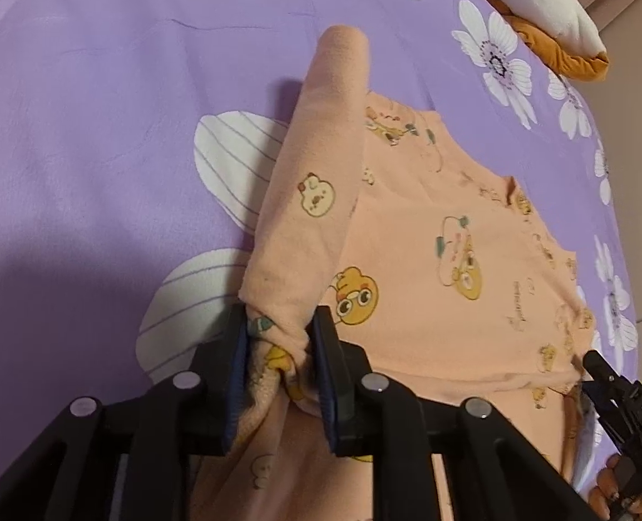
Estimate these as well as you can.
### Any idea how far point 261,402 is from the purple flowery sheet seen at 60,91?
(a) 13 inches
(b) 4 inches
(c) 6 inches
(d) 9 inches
(c) 6 inches

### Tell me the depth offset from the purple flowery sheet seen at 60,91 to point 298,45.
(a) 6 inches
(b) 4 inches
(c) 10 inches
(b) 4 inches

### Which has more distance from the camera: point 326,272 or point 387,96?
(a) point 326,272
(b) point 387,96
(b) point 387,96

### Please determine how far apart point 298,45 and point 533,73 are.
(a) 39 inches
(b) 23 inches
(b) 23 inches

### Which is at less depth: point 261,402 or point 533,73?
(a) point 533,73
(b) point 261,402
(b) point 261,402

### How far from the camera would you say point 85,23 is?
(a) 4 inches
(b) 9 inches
(a) 4 inches

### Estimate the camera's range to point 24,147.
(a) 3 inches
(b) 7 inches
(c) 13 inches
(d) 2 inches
(a) 3 inches

